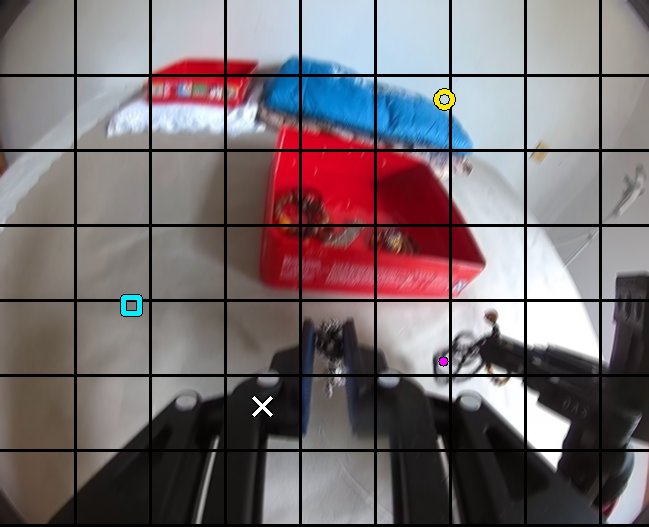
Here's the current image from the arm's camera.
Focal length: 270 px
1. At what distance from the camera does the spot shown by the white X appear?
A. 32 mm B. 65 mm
B
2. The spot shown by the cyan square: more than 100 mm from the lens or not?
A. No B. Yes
B
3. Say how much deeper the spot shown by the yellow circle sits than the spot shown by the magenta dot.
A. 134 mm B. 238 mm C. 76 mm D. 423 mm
D
